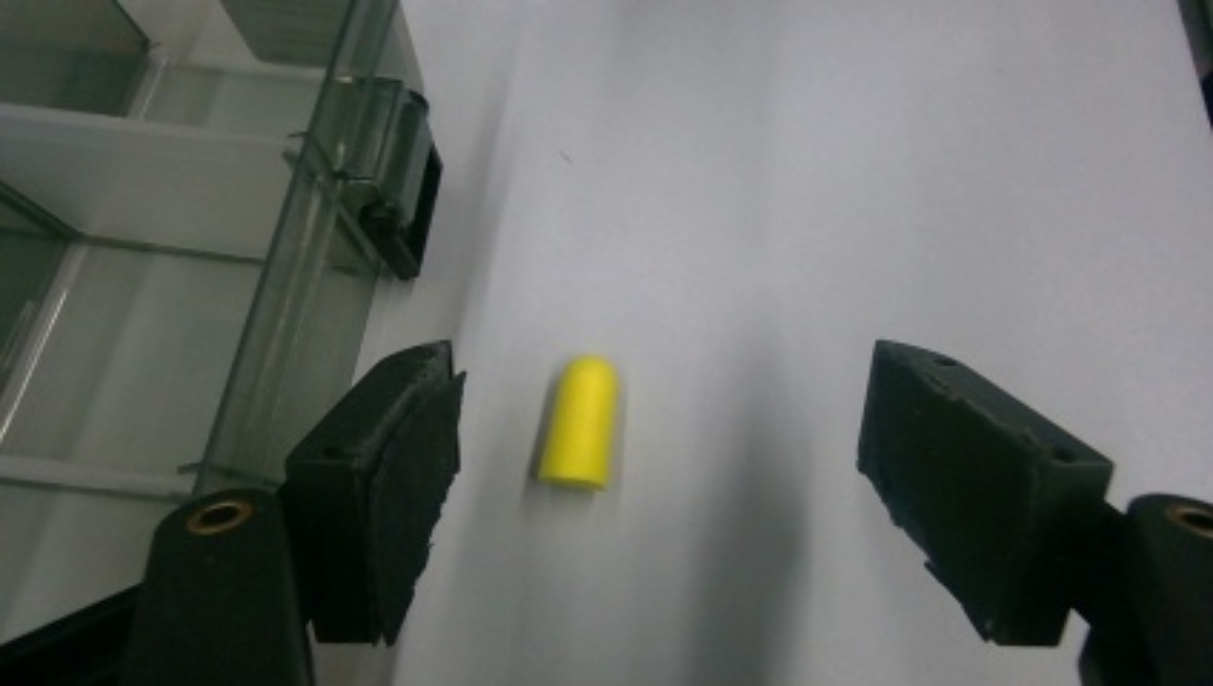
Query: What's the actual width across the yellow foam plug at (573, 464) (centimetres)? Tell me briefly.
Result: About 1.1 cm.
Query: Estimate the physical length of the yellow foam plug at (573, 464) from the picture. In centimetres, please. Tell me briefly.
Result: Roughly 2.4 cm at its longest.
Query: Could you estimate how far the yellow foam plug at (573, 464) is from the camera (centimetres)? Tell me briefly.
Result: Maybe 10.8 cm.
